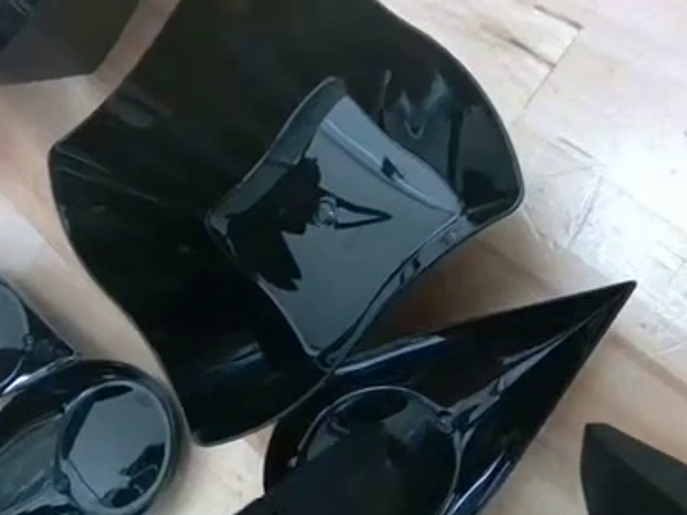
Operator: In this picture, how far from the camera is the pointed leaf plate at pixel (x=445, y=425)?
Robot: I'd estimate 0.135 metres.
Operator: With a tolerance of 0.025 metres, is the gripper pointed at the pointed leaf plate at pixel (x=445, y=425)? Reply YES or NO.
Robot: YES
